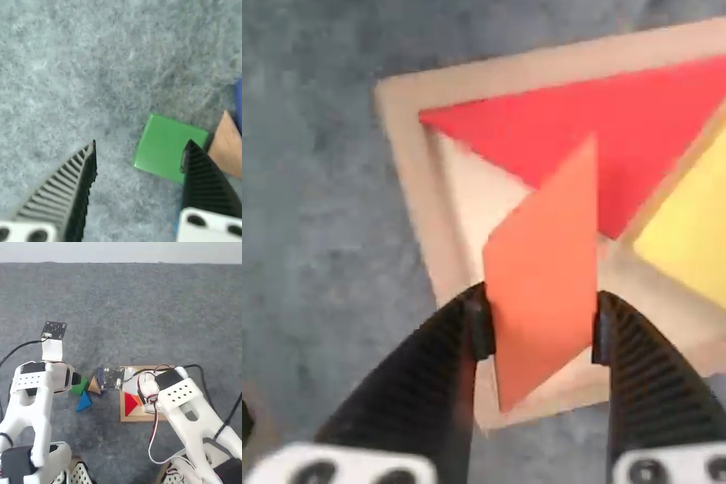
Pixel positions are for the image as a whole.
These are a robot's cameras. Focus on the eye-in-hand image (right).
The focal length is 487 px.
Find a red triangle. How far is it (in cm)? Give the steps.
Position in the image: (643, 128)
Endpoints: (589, 80), (618, 235)
Apparent size = √((618 - 589)² + (235 - 80)²) = 158 px
Real size ≈ 4.9 cm
Depth = focal length × real size / apparent size = 487 × 4.9 / 158 = 15.1 cm
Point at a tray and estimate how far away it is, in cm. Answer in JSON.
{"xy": [406, 140], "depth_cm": 13.2}
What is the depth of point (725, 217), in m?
0.161
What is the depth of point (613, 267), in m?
0.163
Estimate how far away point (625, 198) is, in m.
0.151
